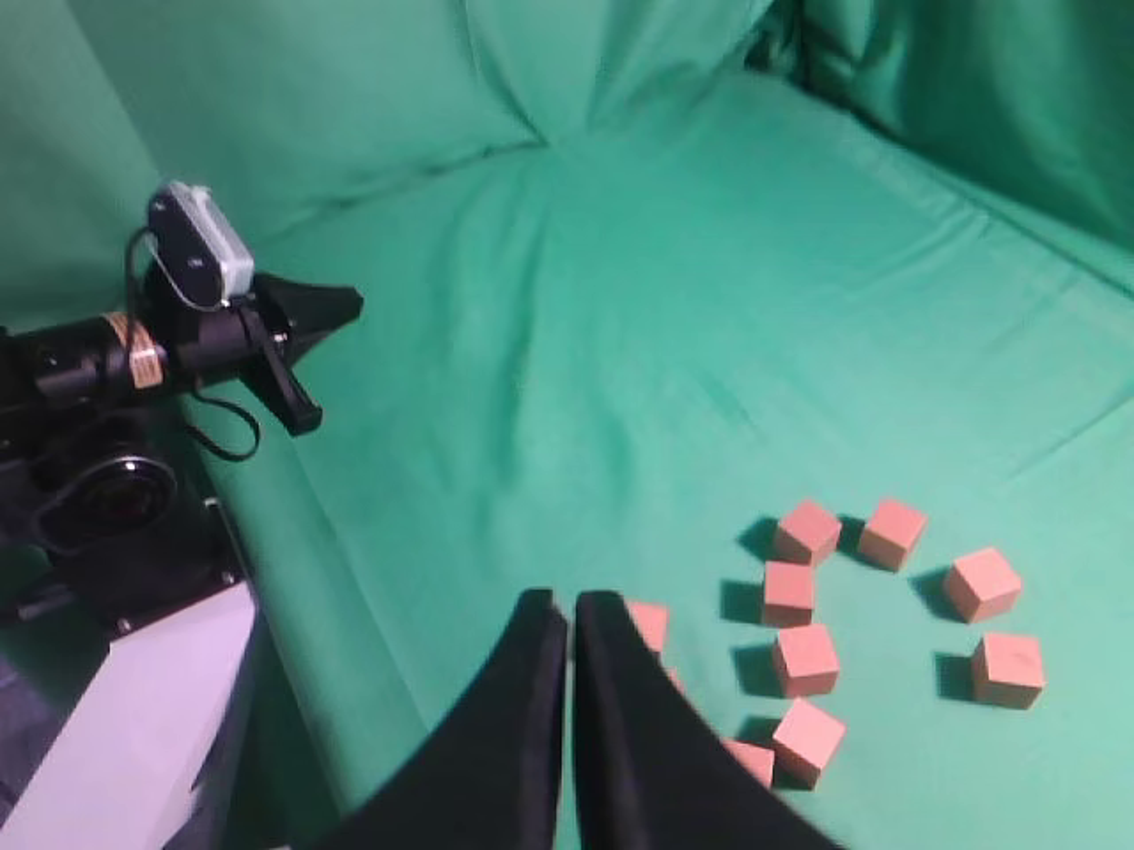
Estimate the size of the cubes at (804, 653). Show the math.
Physical size ~ 3.9 cm
Endpoints: (800, 627), (811, 694)
Apparent size = sqrt((811 - 800)**2 + (694 - 627)**2) = 68 px
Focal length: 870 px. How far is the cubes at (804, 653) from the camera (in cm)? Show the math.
Depth = focal length * physical size / apparent size = 870 * 3.9 / 68 = 49.9 cm
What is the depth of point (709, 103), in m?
1.021
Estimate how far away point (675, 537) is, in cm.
60.4
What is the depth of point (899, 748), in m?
0.499
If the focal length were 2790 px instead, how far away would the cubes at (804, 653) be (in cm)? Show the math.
Depth = focal length * physical size / apparent size = 2790 * 3.9 / 68 = 160.0 cm
